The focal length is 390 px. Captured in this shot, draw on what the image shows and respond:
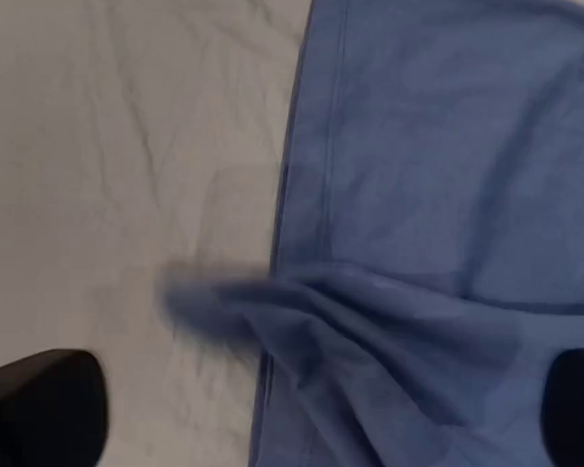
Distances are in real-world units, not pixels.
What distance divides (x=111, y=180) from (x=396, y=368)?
0.506 feet

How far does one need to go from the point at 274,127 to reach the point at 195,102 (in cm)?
4.3

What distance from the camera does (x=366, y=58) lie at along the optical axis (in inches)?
7.30

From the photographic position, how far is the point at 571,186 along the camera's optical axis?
0.168m

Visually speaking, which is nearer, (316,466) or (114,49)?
(316,466)

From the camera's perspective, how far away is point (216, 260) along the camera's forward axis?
16.5 centimetres

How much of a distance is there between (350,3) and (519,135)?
4.83 inches

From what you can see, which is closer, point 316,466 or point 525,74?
point 316,466

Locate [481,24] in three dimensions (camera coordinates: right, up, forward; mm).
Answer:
(115, 124, 191)

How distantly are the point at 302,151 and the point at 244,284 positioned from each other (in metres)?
0.065

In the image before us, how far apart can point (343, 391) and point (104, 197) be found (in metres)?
0.138

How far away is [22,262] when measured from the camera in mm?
165

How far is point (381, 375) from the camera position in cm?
15.3

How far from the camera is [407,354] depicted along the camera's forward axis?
0.154m

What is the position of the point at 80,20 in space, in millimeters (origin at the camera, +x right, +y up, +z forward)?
(-139, 129, 197)

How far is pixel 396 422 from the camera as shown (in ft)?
0.486

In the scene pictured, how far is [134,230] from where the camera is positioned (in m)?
0.168

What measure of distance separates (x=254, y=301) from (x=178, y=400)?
55 millimetres

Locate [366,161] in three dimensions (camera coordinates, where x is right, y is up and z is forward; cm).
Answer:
(3.4, 3.3, 17.3)

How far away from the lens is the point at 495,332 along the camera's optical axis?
0.155 m
